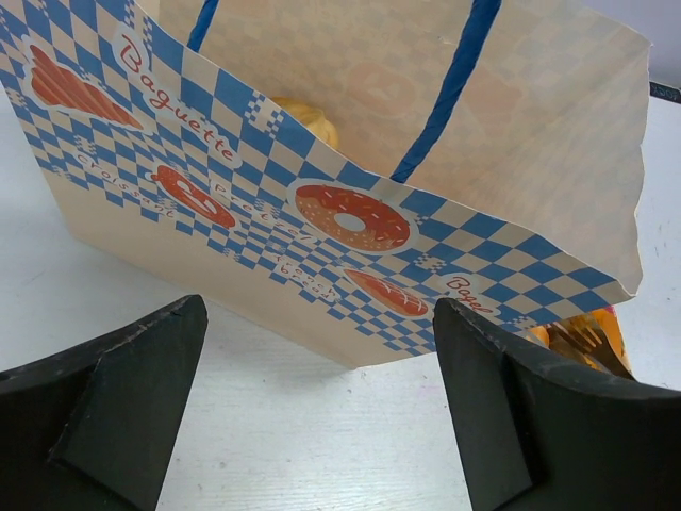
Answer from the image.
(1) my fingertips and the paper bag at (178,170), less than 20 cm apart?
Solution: yes
